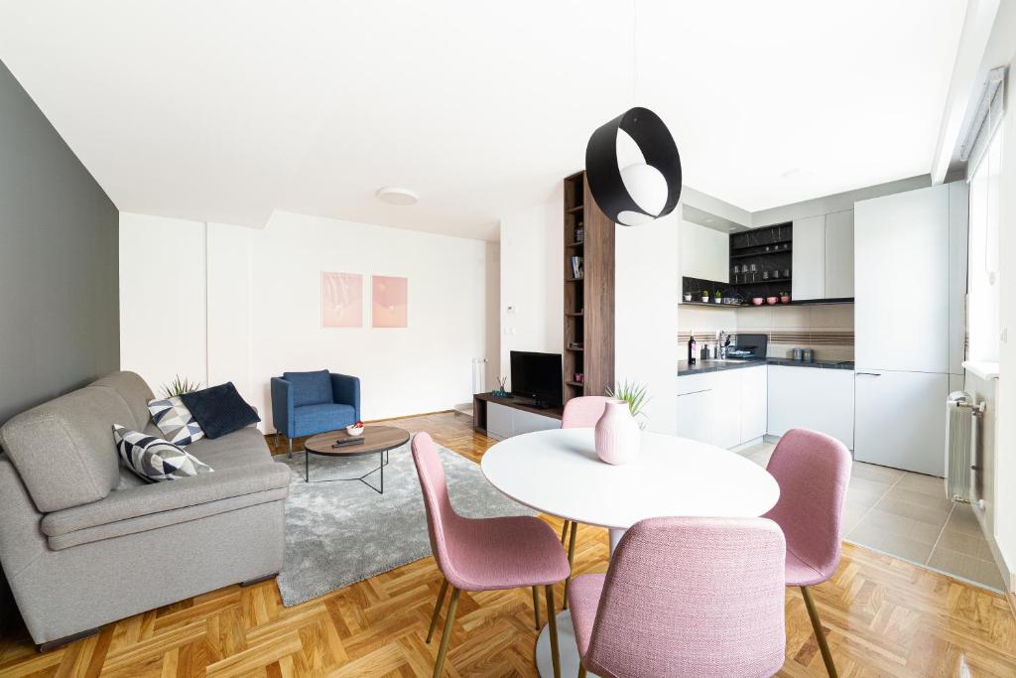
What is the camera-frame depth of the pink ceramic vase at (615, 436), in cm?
153.0
